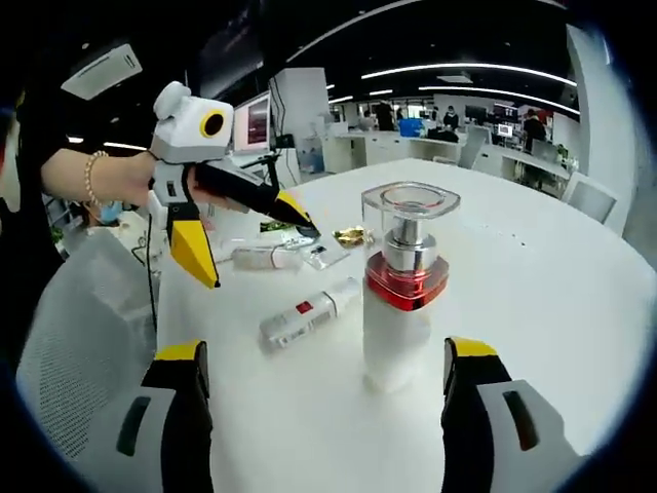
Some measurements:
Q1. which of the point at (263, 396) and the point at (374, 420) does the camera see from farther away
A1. the point at (263, 396)

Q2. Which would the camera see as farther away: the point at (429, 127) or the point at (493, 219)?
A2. the point at (429, 127)

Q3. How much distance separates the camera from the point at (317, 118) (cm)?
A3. approximately 360.8 centimetres

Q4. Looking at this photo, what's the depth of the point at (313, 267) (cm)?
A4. approximately 33.3 centimetres

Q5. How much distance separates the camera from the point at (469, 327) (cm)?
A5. approximately 19.5 centimetres

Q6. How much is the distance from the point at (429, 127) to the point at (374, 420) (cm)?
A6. approximately 296.3 centimetres

